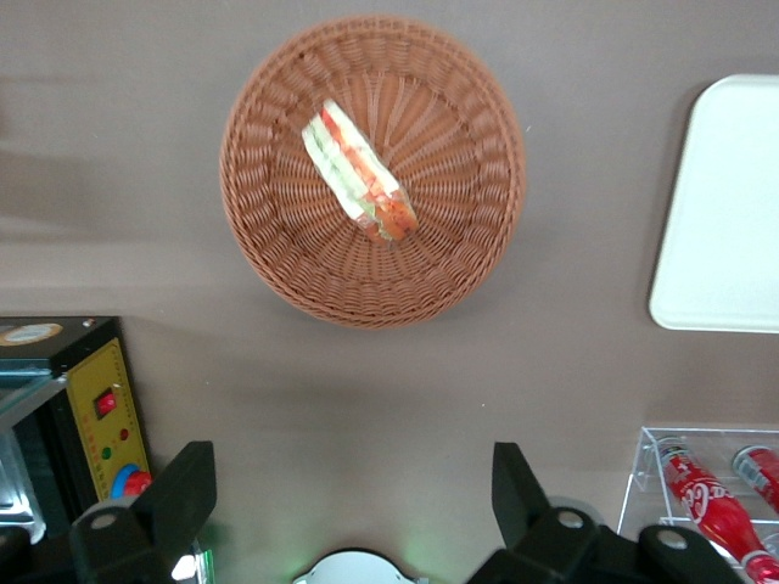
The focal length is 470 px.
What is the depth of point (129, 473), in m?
0.585
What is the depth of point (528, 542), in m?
0.096
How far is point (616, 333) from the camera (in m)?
0.556
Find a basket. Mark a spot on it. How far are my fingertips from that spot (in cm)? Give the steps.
Where the fingertips would meet: pixel (357, 449), depth ~ 16.3 cm
Basket: pixel (280, 243), depth ~ 50.6 cm
Ahead = object depth - fingertip depth = 50.6 - 16.3 = 34.3 cm
Right of the fingertips ~ -10.8 cm
Down from the fingertips ~ -11.1 cm
Distance = sqrt(ahead**2 + right**2 + down**2) = sqrt(34.3**2 + (-10.8)**2 + (-11.1)**2) = 37.6 cm
